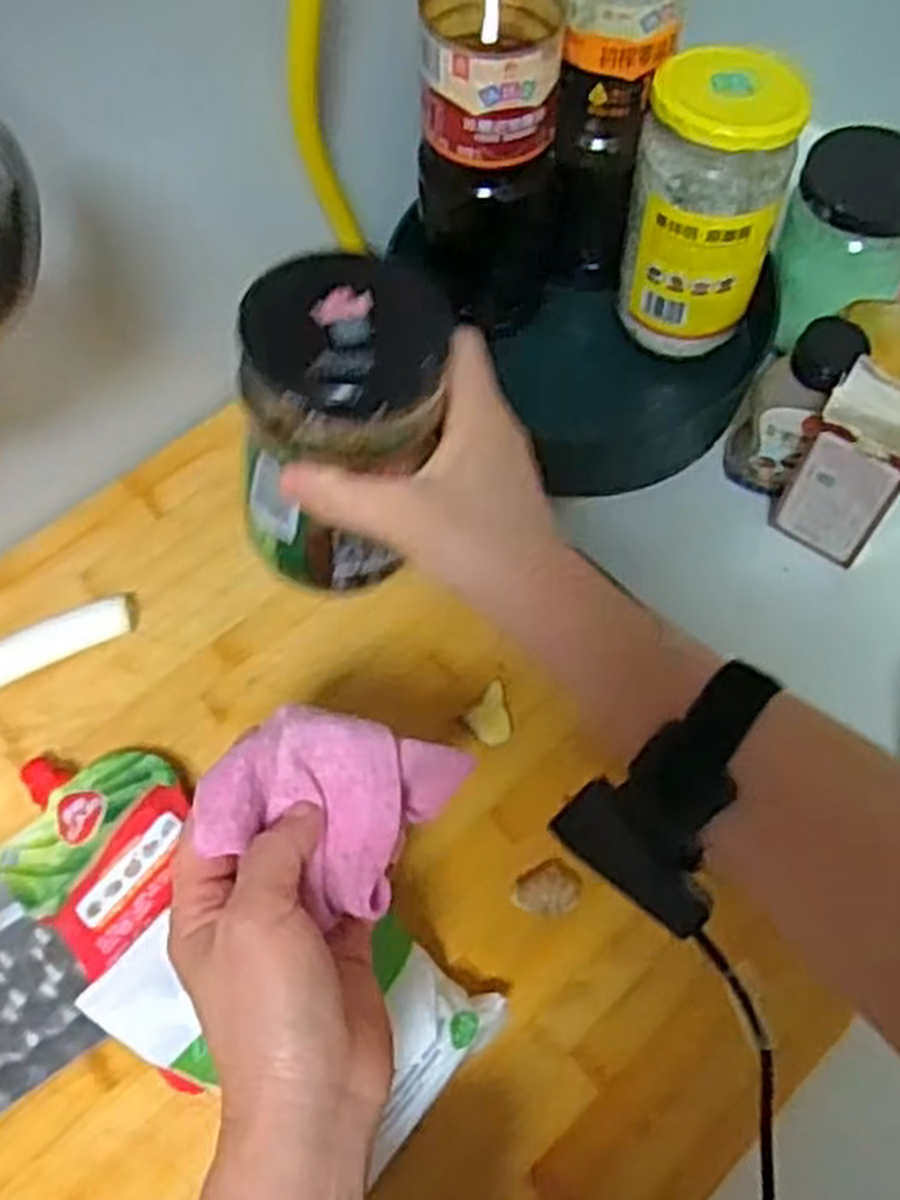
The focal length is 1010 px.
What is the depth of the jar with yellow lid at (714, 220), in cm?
59.9
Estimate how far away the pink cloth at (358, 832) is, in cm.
40.2
